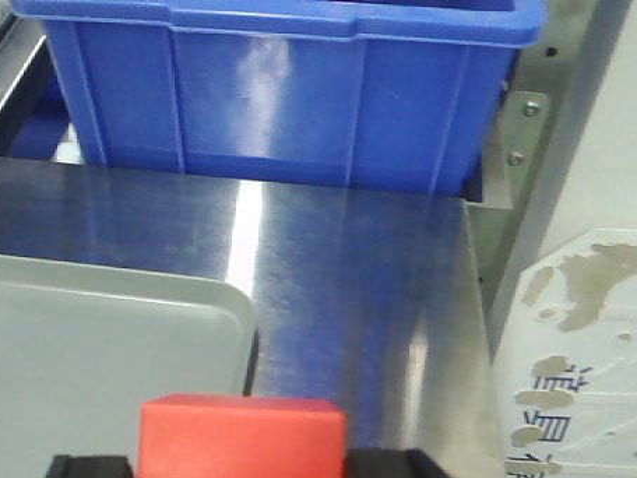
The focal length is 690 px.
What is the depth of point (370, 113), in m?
0.52
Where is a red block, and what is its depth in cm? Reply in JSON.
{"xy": [238, 474], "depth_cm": 10.8}
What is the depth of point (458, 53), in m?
0.47
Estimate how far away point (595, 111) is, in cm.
70.6
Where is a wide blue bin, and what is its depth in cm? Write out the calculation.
Pixel: (312, 91)
Edges: (66, 97), (499, 97)
Span in pixels = 499 − 66 = 433 px
Actual span ≈ 31.9 cm
Distance = focal length × actual span ÷ span in pixels = 690 × 31.9 ÷ 433 = 50.8 cm
